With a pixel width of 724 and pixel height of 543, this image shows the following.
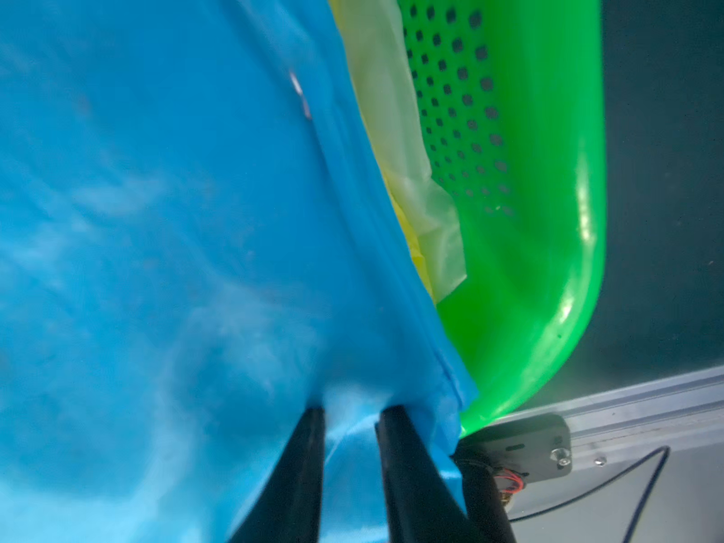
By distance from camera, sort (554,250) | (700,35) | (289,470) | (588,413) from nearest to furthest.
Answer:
(289,470), (554,250), (700,35), (588,413)

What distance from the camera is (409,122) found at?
4.48 inches

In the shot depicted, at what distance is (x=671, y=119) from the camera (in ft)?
0.545

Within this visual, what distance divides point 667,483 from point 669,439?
0.209ft

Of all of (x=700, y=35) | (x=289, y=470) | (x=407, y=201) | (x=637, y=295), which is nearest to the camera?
(x=289, y=470)

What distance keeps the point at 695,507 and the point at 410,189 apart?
45.6cm

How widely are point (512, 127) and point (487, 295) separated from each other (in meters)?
0.059

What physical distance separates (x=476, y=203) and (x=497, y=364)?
0.179 feet

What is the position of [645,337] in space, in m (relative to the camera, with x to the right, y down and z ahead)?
(0.203, 0.044, 0.233)

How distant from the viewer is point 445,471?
0.105 m

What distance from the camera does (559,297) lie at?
3.71 inches

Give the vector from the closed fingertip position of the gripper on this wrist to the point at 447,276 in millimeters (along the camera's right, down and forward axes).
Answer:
(37, -47, 37)

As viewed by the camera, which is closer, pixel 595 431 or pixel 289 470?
pixel 289 470

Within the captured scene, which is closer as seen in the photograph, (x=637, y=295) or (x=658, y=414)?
(x=637, y=295)

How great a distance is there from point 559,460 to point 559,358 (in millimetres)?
241

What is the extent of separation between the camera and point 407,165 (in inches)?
4.71

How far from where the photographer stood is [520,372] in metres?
0.109

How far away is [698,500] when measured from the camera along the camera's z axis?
327 millimetres

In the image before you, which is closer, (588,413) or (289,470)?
(289,470)

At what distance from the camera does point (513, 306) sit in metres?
0.109

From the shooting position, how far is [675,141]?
0.562ft

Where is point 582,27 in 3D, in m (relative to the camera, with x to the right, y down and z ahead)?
(0.045, -0.047, 0.064)

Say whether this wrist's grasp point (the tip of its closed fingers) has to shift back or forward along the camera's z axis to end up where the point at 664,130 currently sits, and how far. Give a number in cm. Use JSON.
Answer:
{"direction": "forward", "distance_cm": 7.3}

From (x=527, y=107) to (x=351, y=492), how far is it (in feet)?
0.378

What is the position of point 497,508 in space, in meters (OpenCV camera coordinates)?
(0.117, 0.192, 0.277)

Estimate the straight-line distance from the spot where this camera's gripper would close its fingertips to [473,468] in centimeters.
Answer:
24.9

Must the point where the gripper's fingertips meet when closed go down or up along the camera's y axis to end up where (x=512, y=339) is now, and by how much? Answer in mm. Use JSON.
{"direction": "up", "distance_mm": 27}
